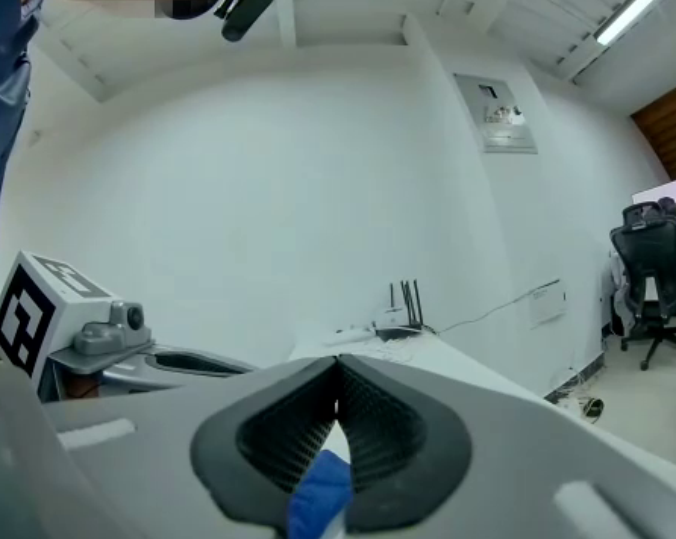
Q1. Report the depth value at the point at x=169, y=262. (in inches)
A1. Around 43.5 in.

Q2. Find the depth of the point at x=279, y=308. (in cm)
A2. Around 113.6 cm.

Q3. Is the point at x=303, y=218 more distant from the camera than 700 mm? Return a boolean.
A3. True

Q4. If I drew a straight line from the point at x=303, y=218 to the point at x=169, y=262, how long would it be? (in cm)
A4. Around 79.7 cm.

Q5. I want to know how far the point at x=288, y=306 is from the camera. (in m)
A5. Around 1.138 m.

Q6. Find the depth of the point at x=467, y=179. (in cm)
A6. Around 112.5 cm.

